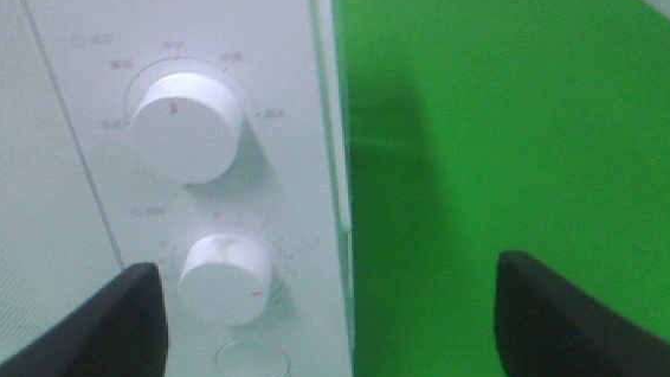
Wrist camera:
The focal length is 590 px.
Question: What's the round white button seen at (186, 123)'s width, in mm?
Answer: 35

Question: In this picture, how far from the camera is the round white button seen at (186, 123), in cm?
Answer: 19.6

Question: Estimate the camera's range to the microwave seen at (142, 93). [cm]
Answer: 20.4

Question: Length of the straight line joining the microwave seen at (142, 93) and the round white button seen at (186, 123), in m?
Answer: 0.021

